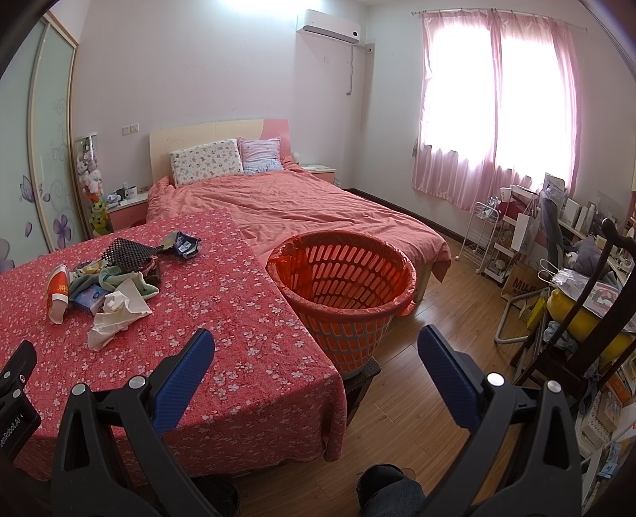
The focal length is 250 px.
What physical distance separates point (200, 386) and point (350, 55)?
350.9 cm

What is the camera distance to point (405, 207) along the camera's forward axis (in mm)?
2752

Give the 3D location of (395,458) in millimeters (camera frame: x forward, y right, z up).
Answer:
(643, 284, -730)

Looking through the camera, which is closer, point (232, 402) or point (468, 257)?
point (232, 402)

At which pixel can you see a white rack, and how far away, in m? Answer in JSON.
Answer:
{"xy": [483, 239], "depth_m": 1.931}

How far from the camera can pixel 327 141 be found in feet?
9.229

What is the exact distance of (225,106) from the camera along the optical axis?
1967mm

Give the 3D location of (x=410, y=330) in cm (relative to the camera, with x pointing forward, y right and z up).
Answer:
(123.4, 50.4, -38.8)

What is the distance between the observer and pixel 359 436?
738mm

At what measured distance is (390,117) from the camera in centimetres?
251.7

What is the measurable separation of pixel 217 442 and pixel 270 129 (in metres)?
2.637

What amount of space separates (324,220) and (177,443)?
1198mm

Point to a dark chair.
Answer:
(602, 337)

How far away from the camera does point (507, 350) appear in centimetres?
104.2

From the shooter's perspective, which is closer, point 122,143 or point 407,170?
point 122,143

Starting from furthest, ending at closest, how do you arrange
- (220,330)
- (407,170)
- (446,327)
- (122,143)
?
(407,170)
(122,143)
(446,327)
(220,330)

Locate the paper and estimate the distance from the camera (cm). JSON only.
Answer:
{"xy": [117, 310], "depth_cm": 23.8}

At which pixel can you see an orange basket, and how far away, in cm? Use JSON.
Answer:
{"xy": [344, 294], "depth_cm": 61.8}

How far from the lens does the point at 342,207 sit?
4.767 ft

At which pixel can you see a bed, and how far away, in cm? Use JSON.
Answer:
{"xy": [309, 214], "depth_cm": 131.5}

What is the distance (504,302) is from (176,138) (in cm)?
308.8

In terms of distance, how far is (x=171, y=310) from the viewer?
295 mm
